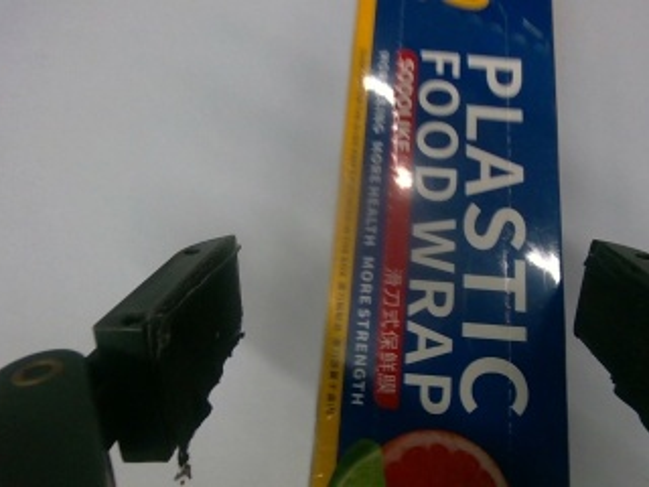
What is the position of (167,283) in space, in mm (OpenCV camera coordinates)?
(-26, 7, 76)

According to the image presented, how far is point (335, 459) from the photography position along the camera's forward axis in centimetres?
9.0

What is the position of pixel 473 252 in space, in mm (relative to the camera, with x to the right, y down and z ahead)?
(34, 2, 97)

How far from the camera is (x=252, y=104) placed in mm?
176

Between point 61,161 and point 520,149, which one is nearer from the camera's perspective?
point 520,149

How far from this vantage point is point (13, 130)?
0.603ft

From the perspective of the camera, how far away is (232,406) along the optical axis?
0.487 ft

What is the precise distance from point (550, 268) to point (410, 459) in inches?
2.01

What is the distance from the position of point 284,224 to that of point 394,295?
0.074 metres

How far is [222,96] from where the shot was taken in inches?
7.02

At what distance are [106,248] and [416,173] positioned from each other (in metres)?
0.120

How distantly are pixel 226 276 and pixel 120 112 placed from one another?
0.409 ft

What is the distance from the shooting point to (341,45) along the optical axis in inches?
7.03

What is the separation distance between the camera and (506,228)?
98 millimetres

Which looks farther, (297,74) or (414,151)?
(297,74)

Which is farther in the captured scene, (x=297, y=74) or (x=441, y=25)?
(x=297, y=74)

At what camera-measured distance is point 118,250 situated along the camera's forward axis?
0.547ft

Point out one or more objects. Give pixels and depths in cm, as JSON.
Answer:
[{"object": "box", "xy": [453, 252], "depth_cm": 9.8}]
